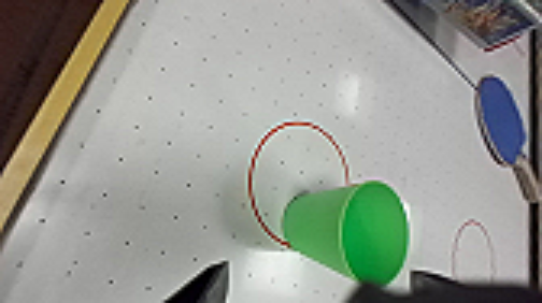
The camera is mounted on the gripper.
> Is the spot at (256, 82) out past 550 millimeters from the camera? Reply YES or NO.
NO
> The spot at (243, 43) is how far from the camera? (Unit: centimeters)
27.6 centimeters
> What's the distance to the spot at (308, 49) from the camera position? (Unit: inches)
12.5 inches
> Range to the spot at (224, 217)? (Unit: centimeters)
24.6 centimeters
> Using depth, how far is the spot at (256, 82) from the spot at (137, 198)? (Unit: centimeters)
14.6 centimeters
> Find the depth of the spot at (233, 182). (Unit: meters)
0.254 meters
